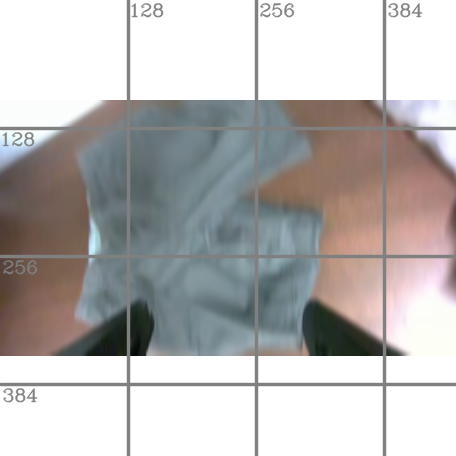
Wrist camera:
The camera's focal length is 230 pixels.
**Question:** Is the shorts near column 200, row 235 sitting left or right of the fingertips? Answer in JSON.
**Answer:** {"result": "left"}

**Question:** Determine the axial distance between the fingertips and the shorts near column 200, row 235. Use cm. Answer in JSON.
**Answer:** {"result_cm": 31.1}

